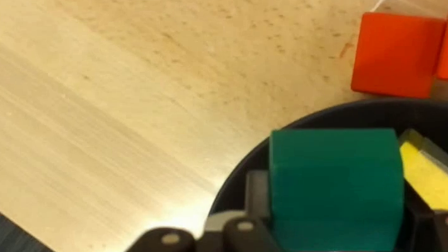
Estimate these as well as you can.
The red block at column 400, row 38 stays where it is. Does the green block at column 336, row 165 need to move up or down in the image to get there?
Answer:
up
Which horizontal direction in the frame leads the yellow block at column 447, row 189 to the green block at column 336, row 165?
Answer:
left
quick one: in the image, would the red block at column 400, row 38 go down or up to get to the yellow block at column 447, row 189?
Answer:
down
Is the width of the green block at column 336, row 165 smaller than 0.8 inches? (yes/no)
Answer:
No
